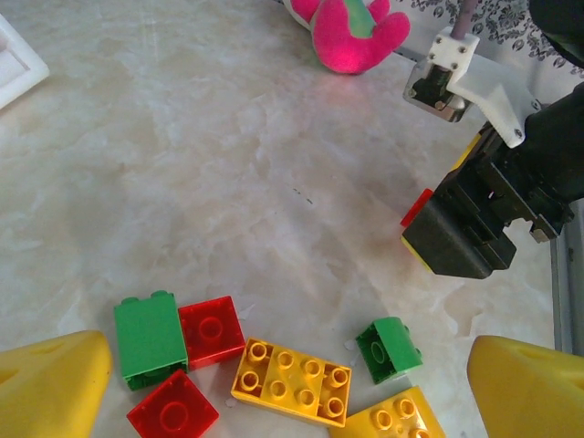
If I nudge the square red brick at <212, 329> closer to the small green brick at <391, 349>, which way does it travel in the photo, left or right?
Right.
Going straight to the small green brick at <391, 349> from the long yellow eight-stud brick at <294, 381>, does the wrist move toward the image's left or right side?
Right.
